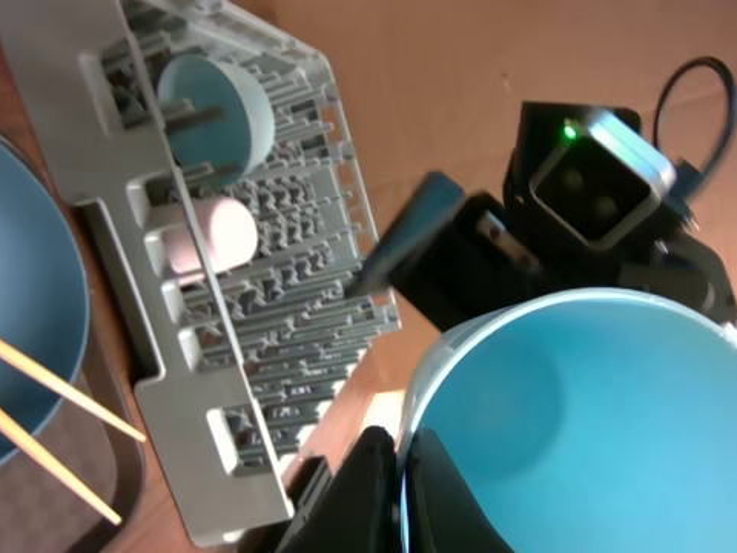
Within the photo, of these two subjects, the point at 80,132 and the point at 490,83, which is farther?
the point at 490,83

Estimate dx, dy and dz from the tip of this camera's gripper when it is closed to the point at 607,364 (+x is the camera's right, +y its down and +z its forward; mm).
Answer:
(56, -12, 27)

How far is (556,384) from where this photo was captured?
0.451 feet

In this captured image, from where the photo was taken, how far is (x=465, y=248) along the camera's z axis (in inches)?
10.05

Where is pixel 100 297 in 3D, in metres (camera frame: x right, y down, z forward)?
(-0.213, 0.017, 0.407)

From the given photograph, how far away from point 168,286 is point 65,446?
12.9 cm

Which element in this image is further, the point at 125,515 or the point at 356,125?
the point at 356,125

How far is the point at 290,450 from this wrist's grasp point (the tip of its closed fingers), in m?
0.42

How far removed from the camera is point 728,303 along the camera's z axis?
0.27m

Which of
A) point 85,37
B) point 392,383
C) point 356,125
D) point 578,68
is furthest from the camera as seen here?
point 392,383

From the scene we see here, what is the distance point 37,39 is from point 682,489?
45.8 cm

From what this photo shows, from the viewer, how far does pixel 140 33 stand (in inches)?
19.43

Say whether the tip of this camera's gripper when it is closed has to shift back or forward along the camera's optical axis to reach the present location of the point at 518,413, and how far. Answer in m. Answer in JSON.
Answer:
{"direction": "forward", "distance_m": 0.049}

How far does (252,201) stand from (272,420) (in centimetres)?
26.8

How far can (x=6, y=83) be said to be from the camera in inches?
14.69

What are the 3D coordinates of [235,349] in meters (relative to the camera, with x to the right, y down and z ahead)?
(-0.103, 0.057, 0.394)

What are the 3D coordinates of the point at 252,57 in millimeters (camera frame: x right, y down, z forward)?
(-149, -283, 651)

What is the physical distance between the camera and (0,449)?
26.7 cm

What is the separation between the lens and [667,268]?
0.836ft

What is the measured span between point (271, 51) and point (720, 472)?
0.68 meters

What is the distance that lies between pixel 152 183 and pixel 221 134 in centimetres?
9.1

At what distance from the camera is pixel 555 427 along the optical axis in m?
0.14

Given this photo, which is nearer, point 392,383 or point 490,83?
point 490,83

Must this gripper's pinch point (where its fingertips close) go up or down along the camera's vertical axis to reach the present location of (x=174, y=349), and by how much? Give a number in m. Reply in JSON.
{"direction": "down", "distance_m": 0.024}

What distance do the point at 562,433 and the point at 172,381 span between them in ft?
1.13

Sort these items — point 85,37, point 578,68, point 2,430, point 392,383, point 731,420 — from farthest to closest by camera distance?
point 392,383 → point 578,68 → point 85,37 → point 2,430 → point 731,420

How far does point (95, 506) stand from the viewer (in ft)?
0.95
